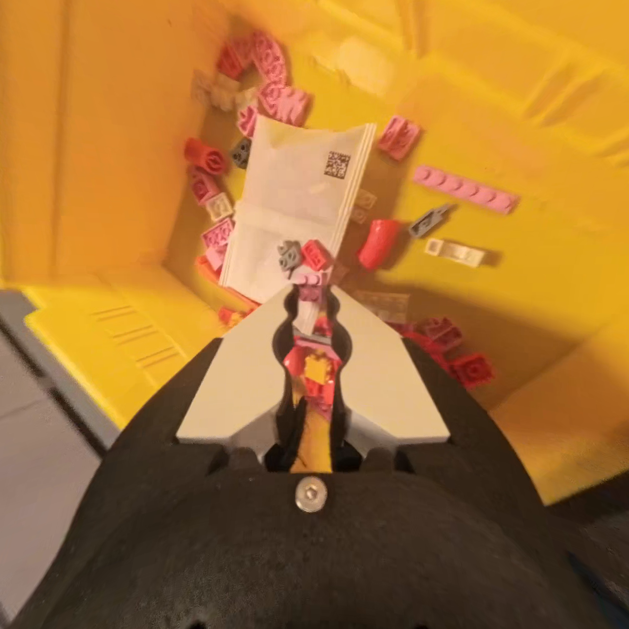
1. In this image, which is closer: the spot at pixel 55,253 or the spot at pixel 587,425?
the spot at pixel 587,425
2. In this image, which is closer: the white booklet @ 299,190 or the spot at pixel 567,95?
the spot at pixel 567,95
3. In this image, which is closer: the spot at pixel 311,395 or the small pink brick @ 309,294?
the small pink brick @ 309,294
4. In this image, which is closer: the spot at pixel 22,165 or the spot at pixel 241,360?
the spot at pixel 241,360
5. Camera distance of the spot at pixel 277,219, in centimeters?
15.7 cm
